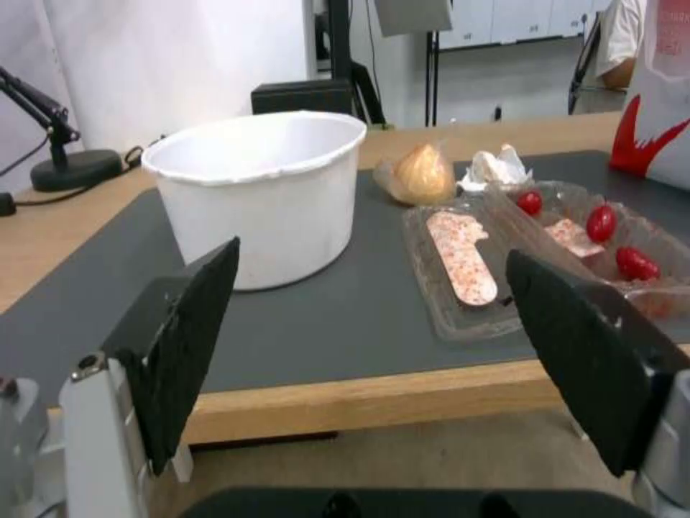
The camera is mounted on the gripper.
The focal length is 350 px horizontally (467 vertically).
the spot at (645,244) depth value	12in
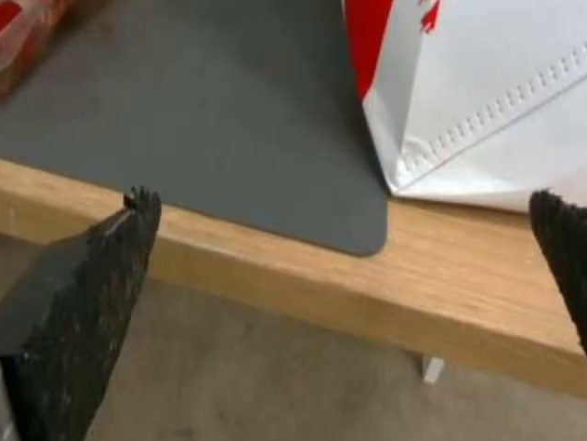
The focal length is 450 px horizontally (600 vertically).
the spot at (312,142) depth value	10in
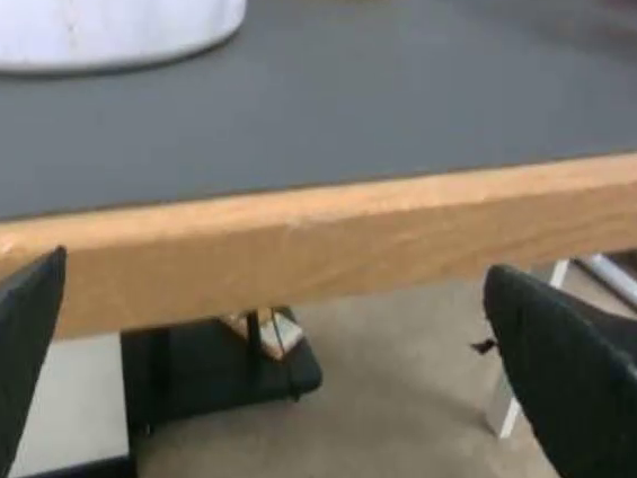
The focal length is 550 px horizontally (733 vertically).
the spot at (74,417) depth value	37in
